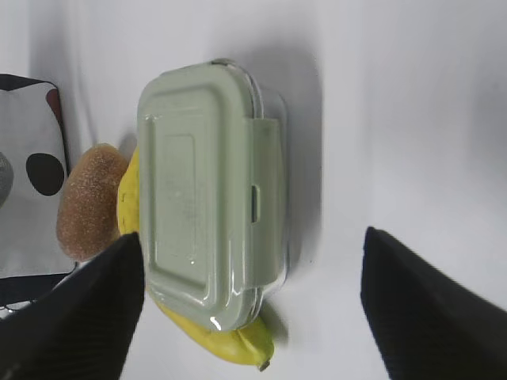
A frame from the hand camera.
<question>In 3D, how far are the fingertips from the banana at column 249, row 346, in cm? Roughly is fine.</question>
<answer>14 cm.</answer>
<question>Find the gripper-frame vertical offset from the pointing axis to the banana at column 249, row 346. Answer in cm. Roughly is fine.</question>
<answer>Down by 12 cm.</answer>
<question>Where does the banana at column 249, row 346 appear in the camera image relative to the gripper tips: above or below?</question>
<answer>Below.</answer>
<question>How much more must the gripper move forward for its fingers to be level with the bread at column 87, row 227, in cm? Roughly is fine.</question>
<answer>19 cm.</answer>
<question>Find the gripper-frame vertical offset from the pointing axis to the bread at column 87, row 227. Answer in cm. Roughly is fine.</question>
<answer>Down by 11 cm.</answer>
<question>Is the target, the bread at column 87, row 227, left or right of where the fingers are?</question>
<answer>Left.</answer>
